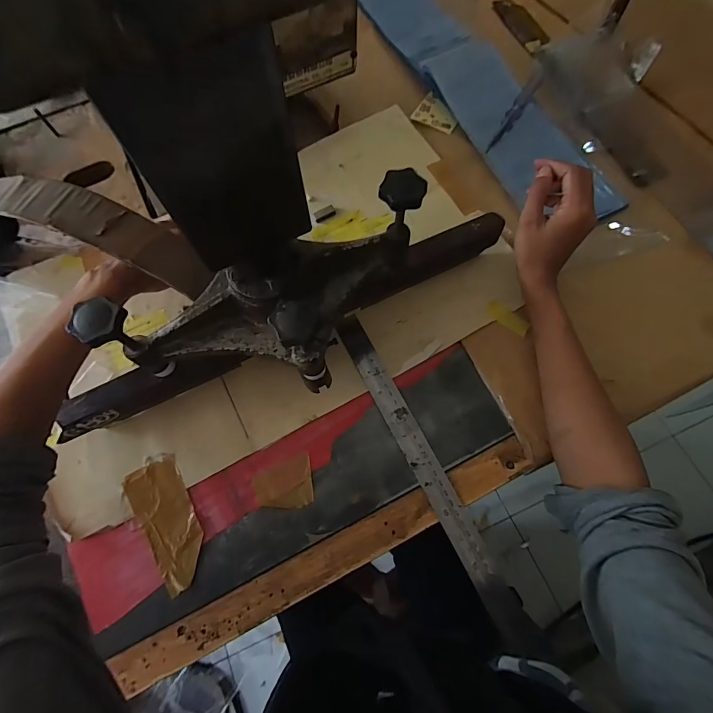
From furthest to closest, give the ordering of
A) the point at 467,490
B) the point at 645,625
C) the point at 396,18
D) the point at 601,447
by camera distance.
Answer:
the point at 396,18
the point at 467,490
the point at 601,447
the point at 645,625

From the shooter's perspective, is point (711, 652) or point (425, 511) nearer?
point (711, 652)

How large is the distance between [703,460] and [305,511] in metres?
1.324

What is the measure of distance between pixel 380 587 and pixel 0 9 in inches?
29.92

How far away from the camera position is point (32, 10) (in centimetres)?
10.5

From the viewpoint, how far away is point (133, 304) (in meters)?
0.441

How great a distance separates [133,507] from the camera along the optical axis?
36.6 centimetres

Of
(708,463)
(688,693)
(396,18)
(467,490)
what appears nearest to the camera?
(688,693)

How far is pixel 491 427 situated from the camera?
1.262 feet

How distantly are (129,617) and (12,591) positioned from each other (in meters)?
0.158

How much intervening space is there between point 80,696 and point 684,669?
0.332 meters

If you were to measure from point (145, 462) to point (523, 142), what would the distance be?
60.0cm

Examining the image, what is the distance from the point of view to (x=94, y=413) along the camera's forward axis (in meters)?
0.348

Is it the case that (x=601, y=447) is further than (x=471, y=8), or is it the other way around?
(x=471, y=8)

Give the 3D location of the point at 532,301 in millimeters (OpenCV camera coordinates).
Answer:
(177, -55, 388)

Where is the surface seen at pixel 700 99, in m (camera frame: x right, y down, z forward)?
(0.448, -0.335, 0.502)

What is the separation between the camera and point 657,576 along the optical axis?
0.824 ft

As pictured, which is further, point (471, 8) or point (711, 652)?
point (471, 8)

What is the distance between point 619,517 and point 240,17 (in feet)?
1.227

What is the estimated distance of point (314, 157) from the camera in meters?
0.504

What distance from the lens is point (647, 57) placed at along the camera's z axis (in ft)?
1.728

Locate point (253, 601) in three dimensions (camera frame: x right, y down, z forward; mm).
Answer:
(-91, 216, 340)

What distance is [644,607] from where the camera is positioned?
0.240 m
